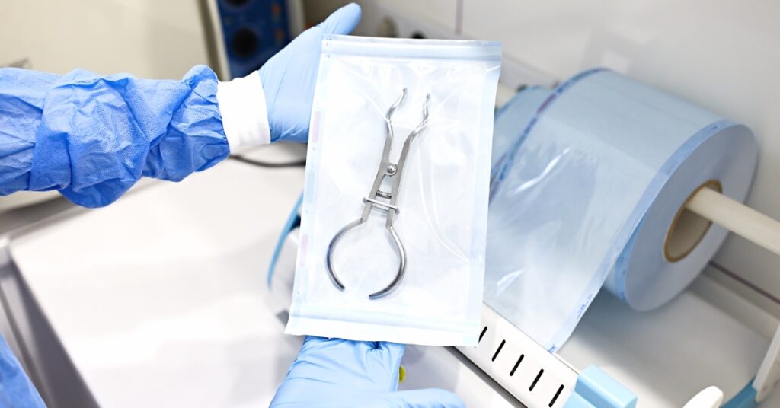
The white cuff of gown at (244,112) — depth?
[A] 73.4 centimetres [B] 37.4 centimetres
A
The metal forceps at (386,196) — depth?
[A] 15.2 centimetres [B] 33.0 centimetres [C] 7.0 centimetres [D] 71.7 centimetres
D
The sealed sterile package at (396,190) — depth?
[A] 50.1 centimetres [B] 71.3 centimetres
B
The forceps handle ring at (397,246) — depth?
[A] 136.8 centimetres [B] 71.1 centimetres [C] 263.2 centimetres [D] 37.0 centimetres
B
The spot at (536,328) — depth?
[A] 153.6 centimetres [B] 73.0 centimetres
B
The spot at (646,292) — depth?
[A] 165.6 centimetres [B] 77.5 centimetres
B
